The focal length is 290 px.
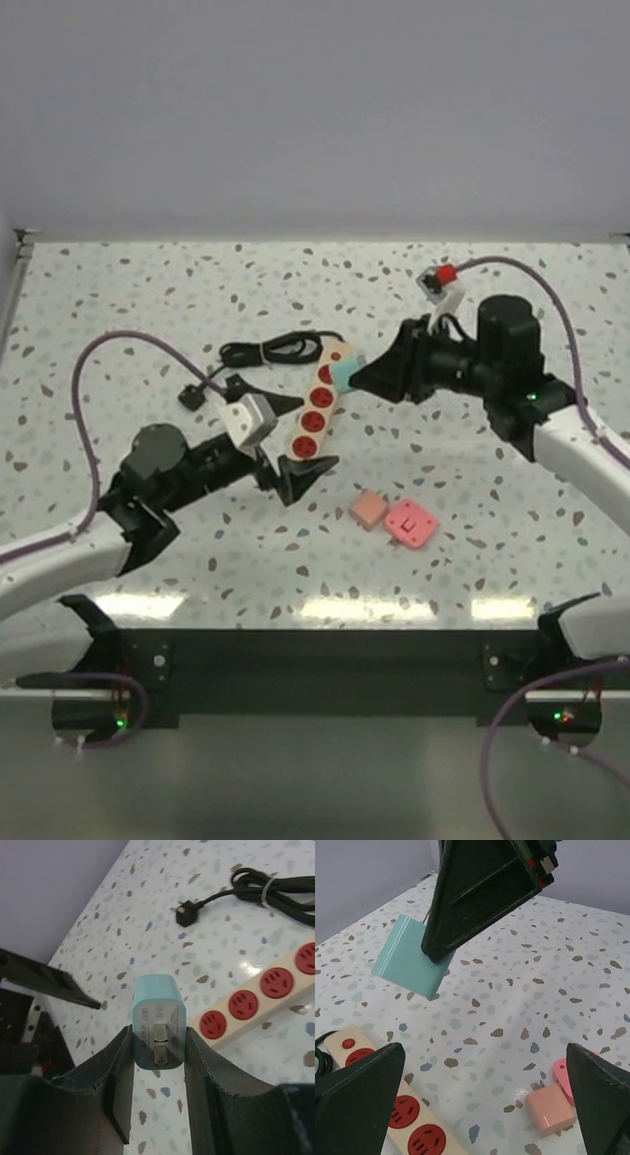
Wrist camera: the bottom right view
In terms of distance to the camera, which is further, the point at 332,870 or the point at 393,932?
the point at 332,870

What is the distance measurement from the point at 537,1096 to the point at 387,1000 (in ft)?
0.936

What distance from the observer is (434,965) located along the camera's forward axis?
186mm

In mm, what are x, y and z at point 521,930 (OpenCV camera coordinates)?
(103, -139, 589)

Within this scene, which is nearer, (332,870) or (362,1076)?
(362,1076)

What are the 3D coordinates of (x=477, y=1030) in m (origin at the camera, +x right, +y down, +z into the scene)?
(0.008, 0.048, 0.413)

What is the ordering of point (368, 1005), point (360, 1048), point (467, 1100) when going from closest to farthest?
1. point (467, 1100)
2. point (360, 1048)
3. point (368, 1005)

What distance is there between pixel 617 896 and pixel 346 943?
1.960 feet

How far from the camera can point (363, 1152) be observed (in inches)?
4.16

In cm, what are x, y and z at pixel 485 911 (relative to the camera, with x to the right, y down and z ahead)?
(0.8, -5.4, 18.0)

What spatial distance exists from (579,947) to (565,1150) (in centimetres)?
37.3

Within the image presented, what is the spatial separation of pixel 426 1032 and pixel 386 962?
0.818 feet

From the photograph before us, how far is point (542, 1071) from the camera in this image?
356 millimetres

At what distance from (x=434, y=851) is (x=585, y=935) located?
524mm

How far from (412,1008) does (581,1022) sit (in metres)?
0.260

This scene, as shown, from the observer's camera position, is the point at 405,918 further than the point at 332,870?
No

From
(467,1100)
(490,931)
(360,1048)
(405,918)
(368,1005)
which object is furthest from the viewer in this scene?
(490,931)

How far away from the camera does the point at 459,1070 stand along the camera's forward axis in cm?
36.9

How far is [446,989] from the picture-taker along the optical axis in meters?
0.480

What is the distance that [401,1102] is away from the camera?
12.28 inches

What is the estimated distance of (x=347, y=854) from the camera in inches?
24.90

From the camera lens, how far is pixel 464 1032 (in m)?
0.413

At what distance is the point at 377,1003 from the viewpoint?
47.1 centimetres
